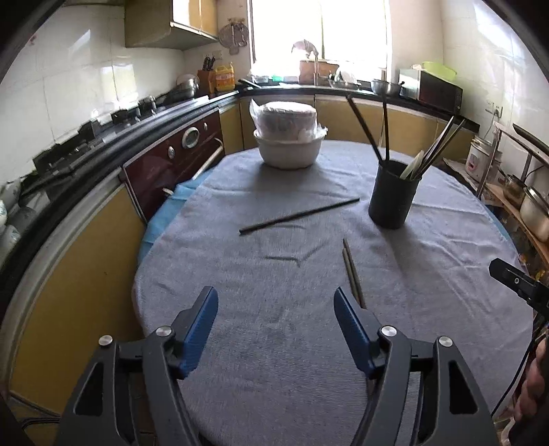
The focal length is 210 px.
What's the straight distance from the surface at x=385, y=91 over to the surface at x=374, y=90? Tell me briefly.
About 96 mm apart.
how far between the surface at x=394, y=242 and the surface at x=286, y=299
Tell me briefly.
It comes to 206 mm.
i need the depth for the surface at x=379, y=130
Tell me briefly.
Its depth is about 1049 mm.
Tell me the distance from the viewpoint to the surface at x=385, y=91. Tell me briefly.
Somewhere near 1132 mm.
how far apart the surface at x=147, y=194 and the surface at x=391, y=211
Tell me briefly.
Estimated: 473 mm.
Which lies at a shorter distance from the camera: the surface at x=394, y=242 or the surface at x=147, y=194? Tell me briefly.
It's the surface at x=394, y=242.
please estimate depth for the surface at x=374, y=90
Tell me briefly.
1192 mm from the camera.
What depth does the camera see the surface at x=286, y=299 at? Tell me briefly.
250 mm or so.
